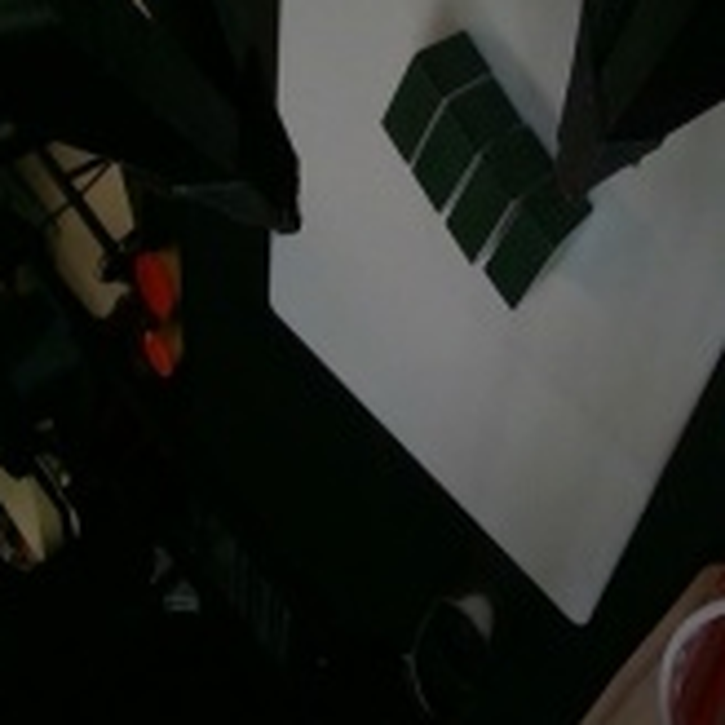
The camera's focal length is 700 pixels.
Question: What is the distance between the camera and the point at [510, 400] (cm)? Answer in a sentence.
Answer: The range from the camera to the point at [510, 400] is 38.6 cm.

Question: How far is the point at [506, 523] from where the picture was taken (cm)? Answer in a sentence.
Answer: Relative to the camera, the point at [506, 523] sits at a depth of 42.5 cm.

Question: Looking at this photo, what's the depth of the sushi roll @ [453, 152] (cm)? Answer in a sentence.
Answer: From where the picture was taken, the sushi roll @ [453, 152] is about 30.3 cm away.

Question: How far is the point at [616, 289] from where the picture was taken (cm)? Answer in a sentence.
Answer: The distance from the camera to the point at [616, 289] is 31.3 cm.

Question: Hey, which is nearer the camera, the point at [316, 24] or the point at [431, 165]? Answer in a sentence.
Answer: Comparing how far the point at [316, 24] and the point at [431, 165] are from the camera, the nearer is the point at [431, 165].

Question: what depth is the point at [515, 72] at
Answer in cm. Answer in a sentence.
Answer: Judging by eye, the point at [515, 72] is 31.0 cm from the camera.

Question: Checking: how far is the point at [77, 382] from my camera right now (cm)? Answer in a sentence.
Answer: Measured from the camera, the point at [77, 382] is 92.6 cm away.

